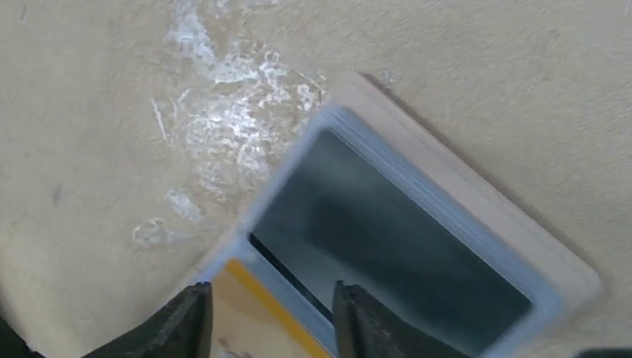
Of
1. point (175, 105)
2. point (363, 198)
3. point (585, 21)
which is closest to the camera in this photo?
point (585, 21)

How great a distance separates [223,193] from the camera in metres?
0.208

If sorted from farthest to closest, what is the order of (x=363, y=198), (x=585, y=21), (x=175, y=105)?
(x=175, y=105)
(x=363, y=198)
(x=585, y=21)

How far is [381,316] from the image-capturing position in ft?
0.381

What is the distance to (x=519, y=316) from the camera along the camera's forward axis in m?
0.167

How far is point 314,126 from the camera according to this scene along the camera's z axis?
0.626 ft

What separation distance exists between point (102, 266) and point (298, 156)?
0.116m

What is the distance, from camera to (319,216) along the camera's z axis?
189mm

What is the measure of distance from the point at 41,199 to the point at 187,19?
122 millimetres

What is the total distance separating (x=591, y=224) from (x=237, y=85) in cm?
13.3

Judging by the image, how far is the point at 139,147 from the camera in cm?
22.4

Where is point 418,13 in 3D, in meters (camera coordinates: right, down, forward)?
(0.034, -0.056, 0.175)

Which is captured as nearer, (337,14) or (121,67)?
(337,14)

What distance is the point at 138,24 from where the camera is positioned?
220 millimetres

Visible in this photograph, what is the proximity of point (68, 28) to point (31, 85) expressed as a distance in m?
0.037

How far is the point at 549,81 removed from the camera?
0.162m

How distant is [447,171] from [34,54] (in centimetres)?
20.8

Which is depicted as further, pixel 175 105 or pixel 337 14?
pixel 175 105

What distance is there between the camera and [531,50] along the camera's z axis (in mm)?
163

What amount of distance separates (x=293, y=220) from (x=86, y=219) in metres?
0.112

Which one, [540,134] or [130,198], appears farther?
[130,198]

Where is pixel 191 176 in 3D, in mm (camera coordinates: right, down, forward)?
(-53, -1, 214)

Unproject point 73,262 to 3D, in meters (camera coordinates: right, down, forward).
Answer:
(-0.120, 0.041, 0.244)
